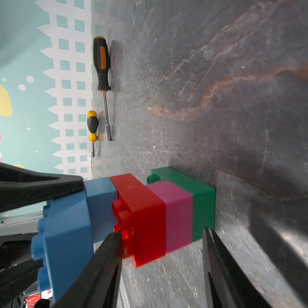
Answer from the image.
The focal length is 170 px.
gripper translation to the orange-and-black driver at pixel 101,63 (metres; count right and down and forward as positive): -0.122, -0.077, 0.314
